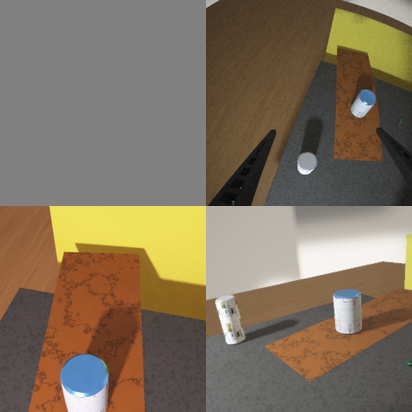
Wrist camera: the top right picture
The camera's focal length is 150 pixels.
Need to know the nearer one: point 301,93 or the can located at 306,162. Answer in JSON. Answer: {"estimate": "can located at 306,162"}
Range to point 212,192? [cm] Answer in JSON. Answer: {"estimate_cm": 105.1}
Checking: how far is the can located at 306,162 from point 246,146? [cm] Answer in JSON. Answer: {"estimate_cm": 119.5}
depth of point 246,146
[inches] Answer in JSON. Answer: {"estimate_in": 53.2}
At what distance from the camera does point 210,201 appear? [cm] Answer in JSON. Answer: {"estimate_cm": 99.6}
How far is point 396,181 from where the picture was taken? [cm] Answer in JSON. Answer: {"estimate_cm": 46.2}
